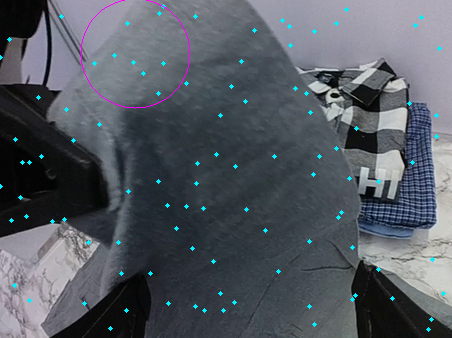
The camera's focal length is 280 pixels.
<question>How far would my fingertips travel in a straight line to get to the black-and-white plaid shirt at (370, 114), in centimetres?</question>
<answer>Approx. 29.6 centimetres.</answer>
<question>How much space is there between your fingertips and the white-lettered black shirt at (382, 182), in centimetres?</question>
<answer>Approx. 22.0 centimetres.</answer>
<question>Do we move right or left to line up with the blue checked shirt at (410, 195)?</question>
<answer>Right.</answer>
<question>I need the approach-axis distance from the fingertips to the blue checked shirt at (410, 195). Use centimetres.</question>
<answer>Approx. 16.1 centimetres.</answer>
